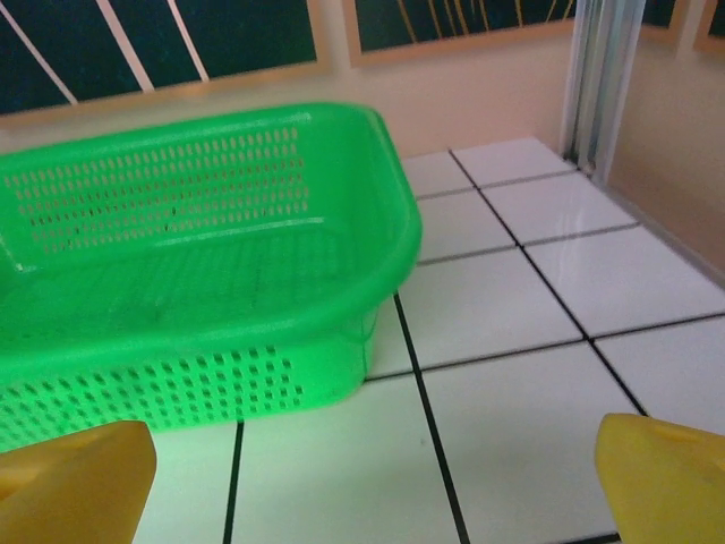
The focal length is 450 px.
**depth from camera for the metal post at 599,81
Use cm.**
43.8 cm

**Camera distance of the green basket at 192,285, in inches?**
13.4 in

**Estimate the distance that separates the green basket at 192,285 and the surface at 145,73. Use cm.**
22.2 cm

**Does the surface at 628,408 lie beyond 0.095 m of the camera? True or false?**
true

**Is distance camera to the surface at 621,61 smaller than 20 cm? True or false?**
false

